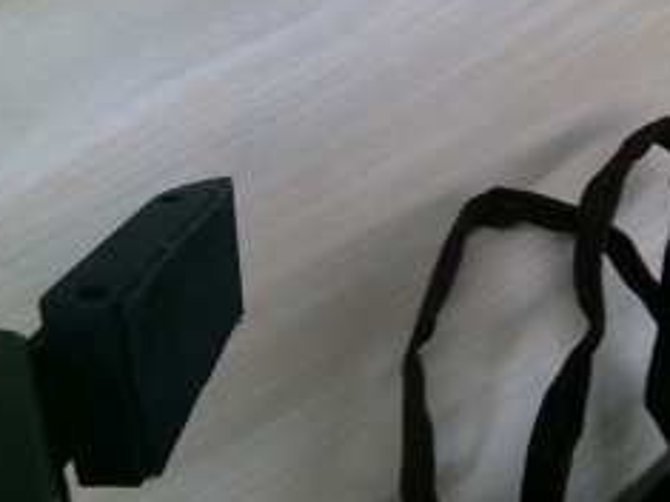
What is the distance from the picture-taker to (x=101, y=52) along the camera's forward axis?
15.4 cm

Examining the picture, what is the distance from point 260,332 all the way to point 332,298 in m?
0.018

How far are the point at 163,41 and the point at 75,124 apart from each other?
0.028 meters

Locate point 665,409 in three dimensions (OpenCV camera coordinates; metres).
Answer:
(0.081, 0.039, 0.144)

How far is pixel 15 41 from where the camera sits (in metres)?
0.154

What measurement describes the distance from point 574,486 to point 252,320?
0.087 meters

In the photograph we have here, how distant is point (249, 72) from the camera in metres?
0.153

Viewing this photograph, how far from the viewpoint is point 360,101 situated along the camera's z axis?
15.2 centimetres

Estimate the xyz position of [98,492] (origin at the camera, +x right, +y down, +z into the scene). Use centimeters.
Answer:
(-5.1, 5.3, 14.9)

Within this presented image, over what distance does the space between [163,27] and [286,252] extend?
0.062 metres

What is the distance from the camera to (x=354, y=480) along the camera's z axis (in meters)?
0.148

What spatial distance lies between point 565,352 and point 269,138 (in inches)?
3.53

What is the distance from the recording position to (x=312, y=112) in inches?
6.00

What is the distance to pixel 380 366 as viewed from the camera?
14.9 cm

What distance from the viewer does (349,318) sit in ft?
0.491

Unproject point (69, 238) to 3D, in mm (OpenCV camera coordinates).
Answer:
(-60, -3, 152)

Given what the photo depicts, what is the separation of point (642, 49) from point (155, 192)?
12.9 cm

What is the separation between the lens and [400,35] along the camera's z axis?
0.153 m
